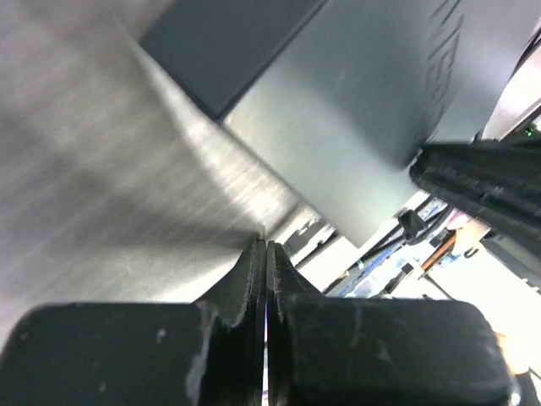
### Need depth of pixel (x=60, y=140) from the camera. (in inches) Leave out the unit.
2.4

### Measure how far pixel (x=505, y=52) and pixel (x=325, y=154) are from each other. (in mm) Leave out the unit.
91

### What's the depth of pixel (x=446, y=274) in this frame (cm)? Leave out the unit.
372.5

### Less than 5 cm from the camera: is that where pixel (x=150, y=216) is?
No.

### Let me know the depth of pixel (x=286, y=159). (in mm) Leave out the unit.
68

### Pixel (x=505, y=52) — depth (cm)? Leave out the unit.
11.7

